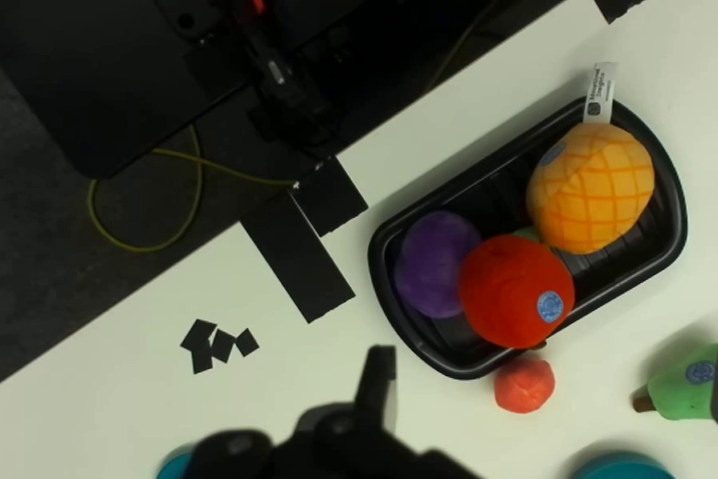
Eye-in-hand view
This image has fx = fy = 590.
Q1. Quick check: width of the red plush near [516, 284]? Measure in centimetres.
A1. Roughly 7.6 cm.

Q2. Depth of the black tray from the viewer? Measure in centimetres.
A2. Roughly 47.8 cm.

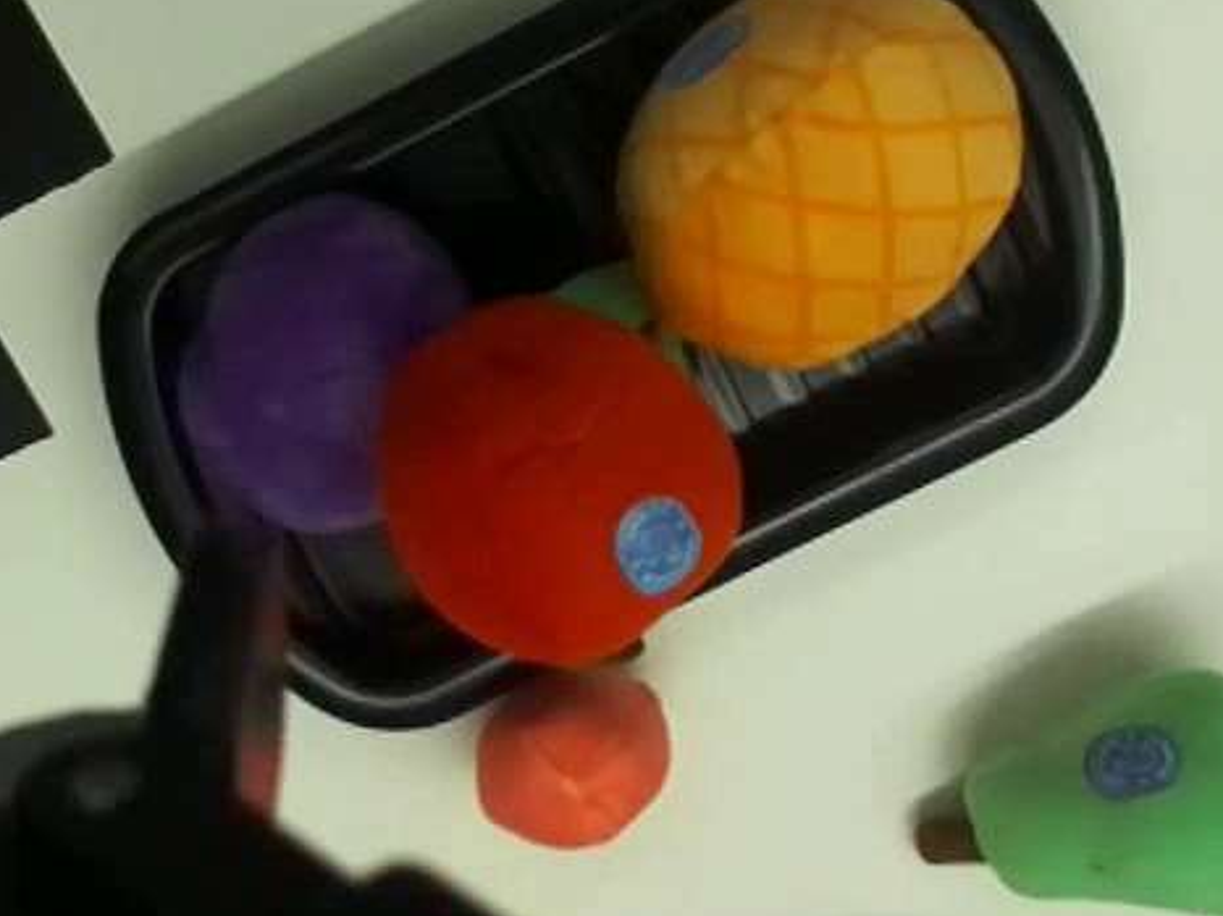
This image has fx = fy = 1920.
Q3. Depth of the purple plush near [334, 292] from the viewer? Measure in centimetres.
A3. Roughly 45.2 cm.

